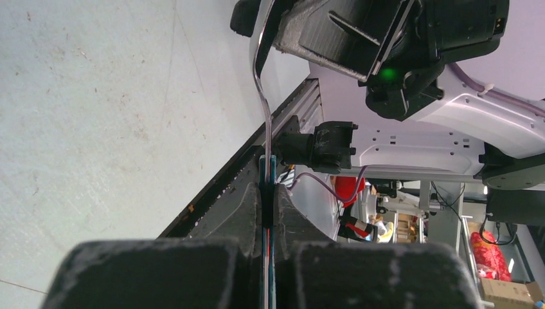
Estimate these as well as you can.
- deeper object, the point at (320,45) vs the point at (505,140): point at (505,140)
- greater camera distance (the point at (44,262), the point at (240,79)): point at (240,79)
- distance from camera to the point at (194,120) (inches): 13.7
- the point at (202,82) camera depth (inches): 14.2
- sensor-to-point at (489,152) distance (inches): 15.6
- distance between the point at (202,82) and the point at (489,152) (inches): 16.4
